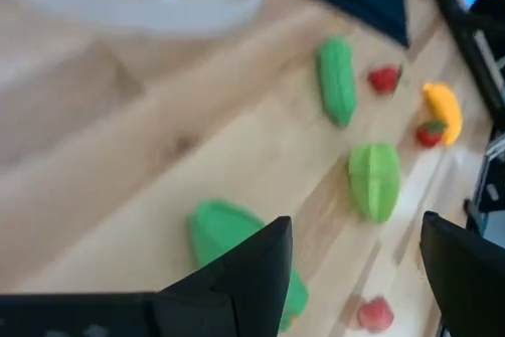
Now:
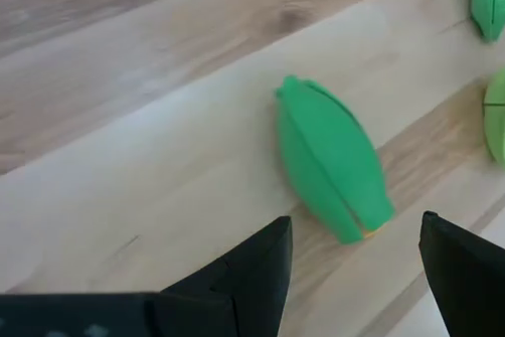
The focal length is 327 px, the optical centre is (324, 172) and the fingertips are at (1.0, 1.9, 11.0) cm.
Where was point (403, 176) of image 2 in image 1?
[304, 253]
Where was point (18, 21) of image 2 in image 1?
out of view
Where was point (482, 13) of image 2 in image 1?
[335, 110]
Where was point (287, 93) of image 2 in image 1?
[200, 217]
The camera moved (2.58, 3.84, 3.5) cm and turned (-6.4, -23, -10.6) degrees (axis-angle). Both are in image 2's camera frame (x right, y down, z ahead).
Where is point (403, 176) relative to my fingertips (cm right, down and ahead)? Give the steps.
Same point in image 1: (304, 253)
Lens distortion: small
With the camera's turn undone = (304, 253) rotated by (6.4, 23, 10.6) degrees = (426, 225)
Shift in y = 225 − 176 = 49 px
Pixels from centre = 225 − 172 = 53 px
Depth = (focal length × move down − pixels from centre × move ahead) / shift = (327 × 3.84 − 53 × 3.5) / 49 = (1255.68 − 185.5) / 49 = 1070.18 / 49 = 21.8 cm
Right of the camera = (x − centre x) × depth / focal length = (403 − 324) × 21.8 / 327 = 5.3 cm
Down from the camera = (y − centre y) × depth / focal length = (176 − 172) × 21.8 / 327 = 0.3 cm
From the fingertips = (right, down, depth) − fingertips = (5.3, 0.3, 21.8) − (1.0, 1.9, 11.0) = (4.3, -1.6, 10.8) cm
Between the fingers? no
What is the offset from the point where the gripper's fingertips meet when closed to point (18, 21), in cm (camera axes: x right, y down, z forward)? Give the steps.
Same point in image 1: out of view, so can't triangulate
Depth by eye ≈ 14.6 cm
Right of the camera = (x − centre x) × depth / focal length = (18 − 324) × 14.6 / 327 = -13.7 cm
Down from the camera = (y − centre y) × depth / focal length = (21 − 172) × 14.6 / 327 = -6.7 cm
From the fingertips = (right, down, depth) − fingertips = (-13.7, -6.7, 14.6) − (1.0, 1.9, 11.0) = (-14.7, -8.6, 3.6) cm
Between the fingers? no
